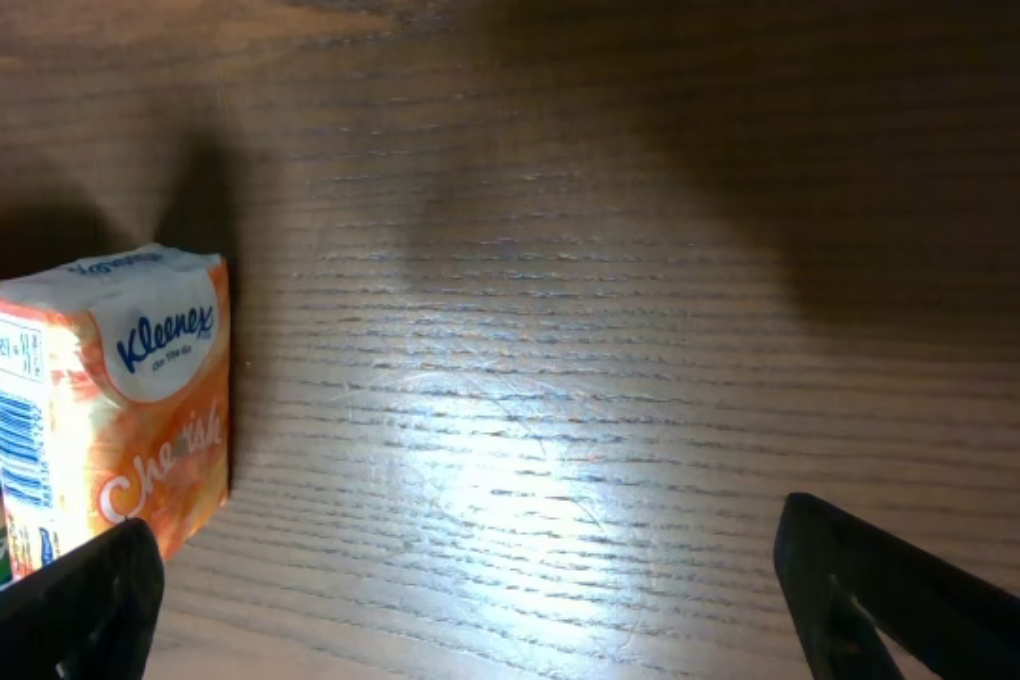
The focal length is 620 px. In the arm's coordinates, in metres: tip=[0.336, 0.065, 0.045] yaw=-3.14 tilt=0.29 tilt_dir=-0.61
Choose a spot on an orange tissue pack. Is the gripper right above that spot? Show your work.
Orange tissue pack: at (102, 329)
Where the gripper would land: (510, 421)
Error right in the picture ≈ -0.072 m
Error up in the picture ≈ 0.030 m
Picture right, in the arm's axes = (cos(yaw), sin(yaw)) = (cos(-3.14), sin(-3.14)) = (-1.000, -0.002)
Picture up, in the arm's axes = (-sin(yaw), cos(yaw)) = (0.002, -1.000)
Move = error right * picture right + error up * picture up = -0.072 * (-1.000, -0.002) + 0.030 * (0.002, -1.000) = (0.072, -0.030) m
Goal = tip + move = (0.336, 0.065) + (0.072, -0.030) = (0.408, 0.035) m
Distance to move = sqrt(0.072^2 + (-0.030)^2) = 0.078 m
Lined up (within 0.02 m)? 0.078 >= 0.02, so no
